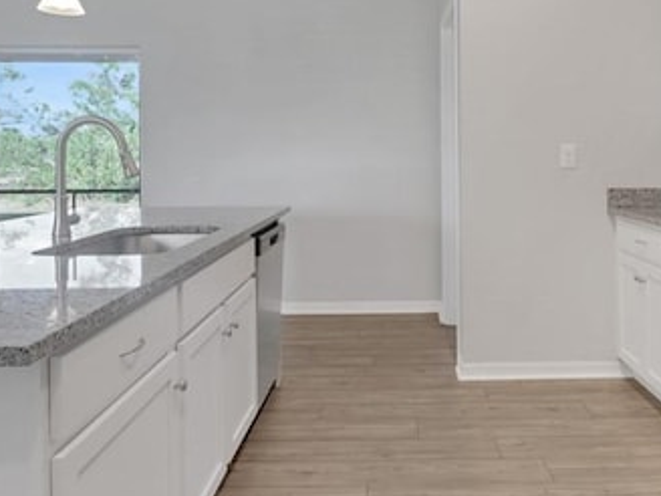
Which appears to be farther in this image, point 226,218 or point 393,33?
point 393,33

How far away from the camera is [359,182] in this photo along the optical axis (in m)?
4.99

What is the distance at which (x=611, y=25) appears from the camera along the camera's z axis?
305 cm

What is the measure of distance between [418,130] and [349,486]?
3.18m

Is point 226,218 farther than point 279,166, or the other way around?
point 279,166

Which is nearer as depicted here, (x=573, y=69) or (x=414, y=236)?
(x=573, y=69)

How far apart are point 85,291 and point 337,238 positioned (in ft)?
12.4

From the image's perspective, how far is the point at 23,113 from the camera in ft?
17.2

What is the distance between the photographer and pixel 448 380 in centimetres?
332

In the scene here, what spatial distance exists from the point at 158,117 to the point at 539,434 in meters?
3.74

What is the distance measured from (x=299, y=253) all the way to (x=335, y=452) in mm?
2632

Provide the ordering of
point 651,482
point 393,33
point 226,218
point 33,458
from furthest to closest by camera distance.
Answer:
point 393,33, point 226,218, point 651,482, point 33,458

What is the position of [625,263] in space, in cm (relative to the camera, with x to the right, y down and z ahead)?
(146, 8, 302)

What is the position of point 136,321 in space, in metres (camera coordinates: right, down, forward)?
(-0.39, 0.15, 1.40)

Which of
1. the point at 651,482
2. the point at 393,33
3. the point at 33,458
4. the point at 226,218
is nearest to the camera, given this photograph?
the point at 33,458

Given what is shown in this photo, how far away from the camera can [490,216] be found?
3.20m

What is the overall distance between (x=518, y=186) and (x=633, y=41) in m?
0.96

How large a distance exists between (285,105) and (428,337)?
2.12m

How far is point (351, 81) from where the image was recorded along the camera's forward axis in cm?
490

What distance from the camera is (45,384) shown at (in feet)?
3.44

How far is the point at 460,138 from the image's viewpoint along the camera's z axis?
3.22 meters

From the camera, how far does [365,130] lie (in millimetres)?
4930

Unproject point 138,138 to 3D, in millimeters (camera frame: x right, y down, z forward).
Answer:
(-1480, -874, 5159)
